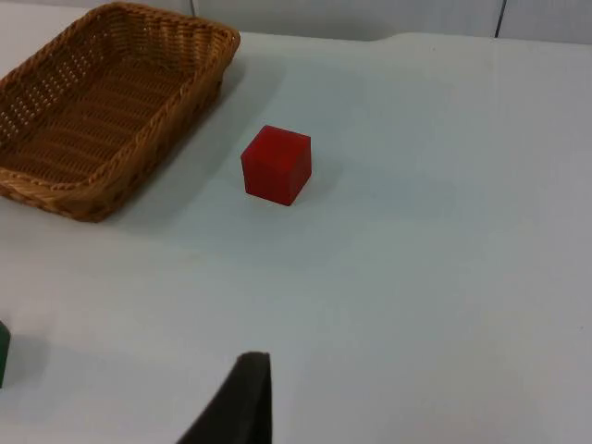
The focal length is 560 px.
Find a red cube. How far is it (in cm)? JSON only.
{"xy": [277, 163], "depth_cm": 50.4}
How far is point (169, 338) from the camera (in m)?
0.447
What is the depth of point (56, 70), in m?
0.621
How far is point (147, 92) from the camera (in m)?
0.645
